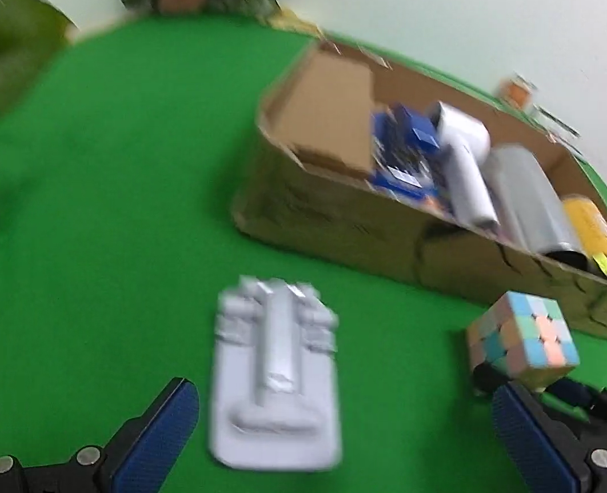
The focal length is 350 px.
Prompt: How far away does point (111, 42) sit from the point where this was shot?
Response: approximately 55.4 centimeters

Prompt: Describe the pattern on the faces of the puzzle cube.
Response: Its faces have a grid of small pastel-coloured squares.

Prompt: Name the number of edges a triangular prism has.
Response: Nine edges

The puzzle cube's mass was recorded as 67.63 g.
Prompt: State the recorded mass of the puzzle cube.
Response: The puzzle cube's recorded mass is 67.63 g.

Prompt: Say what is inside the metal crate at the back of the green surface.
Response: The container is a cardboard box rather than a metal crate, and it holds a silvery cylinder, a white object and some blue items, among other things.

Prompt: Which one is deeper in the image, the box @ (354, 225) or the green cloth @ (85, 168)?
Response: the green cloth

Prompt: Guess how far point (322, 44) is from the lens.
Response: approximately 45.0 centimeters

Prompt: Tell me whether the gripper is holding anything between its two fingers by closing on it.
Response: No, the gripper's fingers are open and aren't closed on anything.

